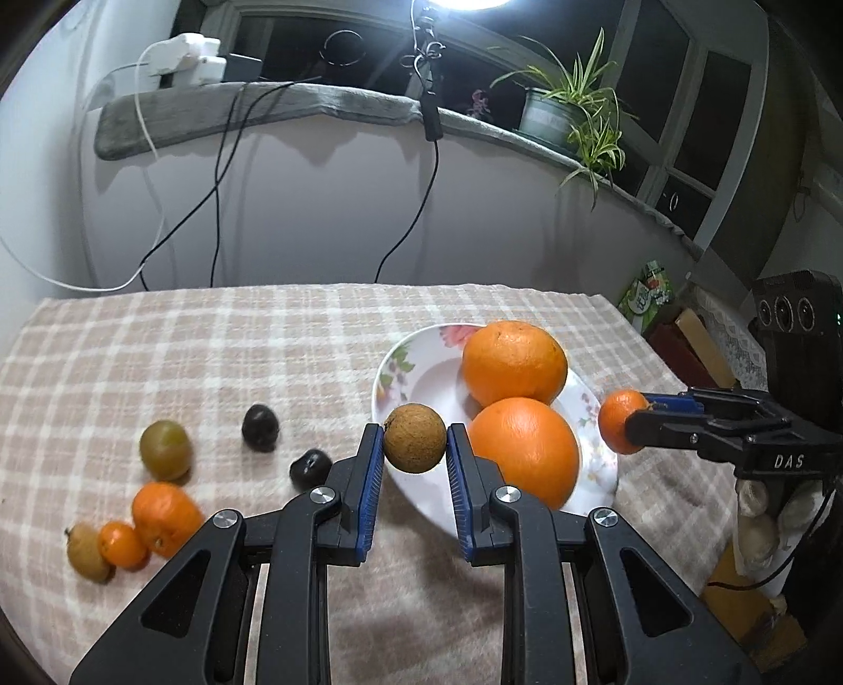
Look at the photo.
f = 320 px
What does the small brown round fruit located at 414,429 measure across? Report lengths in cm. -> about 2.2 centimeters
Where along the depth axis is the green-brown fruit located at 165,443, counting from the camera? Report lengths in cm. -> about 12.8 centimeters
